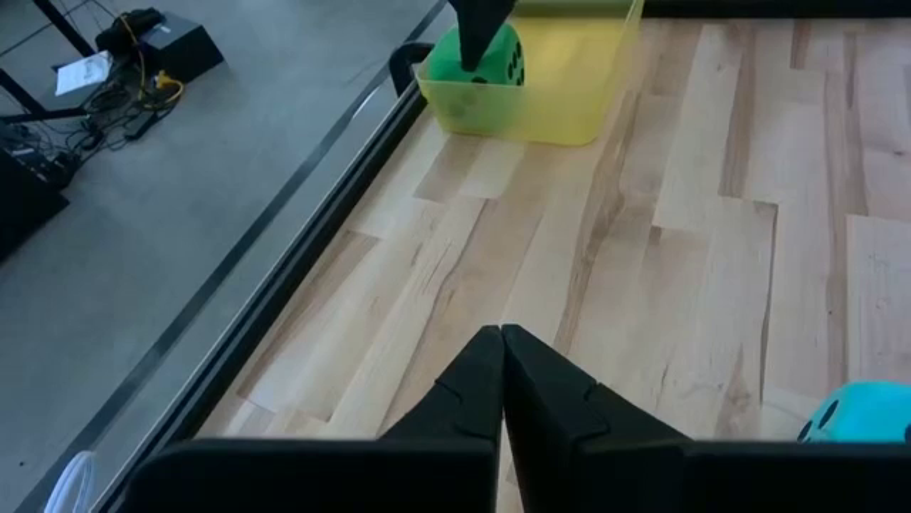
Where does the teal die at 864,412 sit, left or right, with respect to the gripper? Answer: Right.
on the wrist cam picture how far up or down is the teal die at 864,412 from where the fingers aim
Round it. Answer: Down: 7 centimetres.
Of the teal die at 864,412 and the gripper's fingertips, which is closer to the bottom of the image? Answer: The teal die at 864,412.
